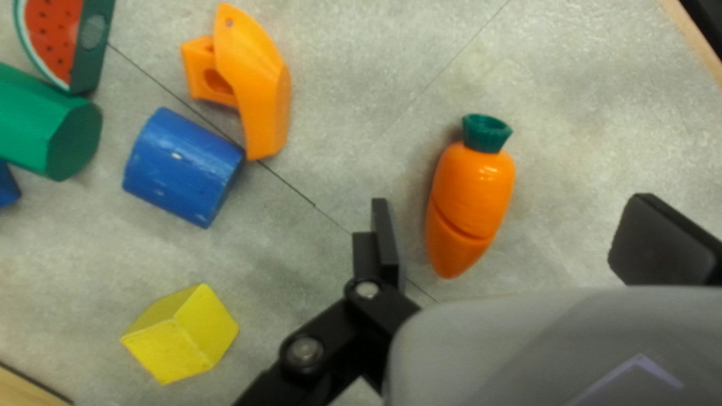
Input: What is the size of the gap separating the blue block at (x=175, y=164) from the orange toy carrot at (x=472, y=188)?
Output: approx. 3.3 inches
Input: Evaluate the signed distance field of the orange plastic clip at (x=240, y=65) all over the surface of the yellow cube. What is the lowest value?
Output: approx. 3.7 inches
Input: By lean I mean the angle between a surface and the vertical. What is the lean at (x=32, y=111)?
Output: approx. 51°
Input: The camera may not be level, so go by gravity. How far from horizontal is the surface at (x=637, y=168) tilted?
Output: approx. 0°
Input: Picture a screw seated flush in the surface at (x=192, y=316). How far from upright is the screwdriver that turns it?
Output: approx. 75°
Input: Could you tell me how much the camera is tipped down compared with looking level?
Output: approx. 63°
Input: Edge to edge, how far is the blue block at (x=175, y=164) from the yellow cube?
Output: approx. 2.4 inches
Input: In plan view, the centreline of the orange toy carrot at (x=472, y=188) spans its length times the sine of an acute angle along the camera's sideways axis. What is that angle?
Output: approx. 6°
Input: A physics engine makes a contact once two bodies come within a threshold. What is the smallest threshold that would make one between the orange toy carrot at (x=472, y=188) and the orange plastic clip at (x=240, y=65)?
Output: approx. 2.7 inches
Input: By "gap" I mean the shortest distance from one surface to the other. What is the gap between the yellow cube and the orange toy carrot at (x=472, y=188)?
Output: approx. 4.9 inches
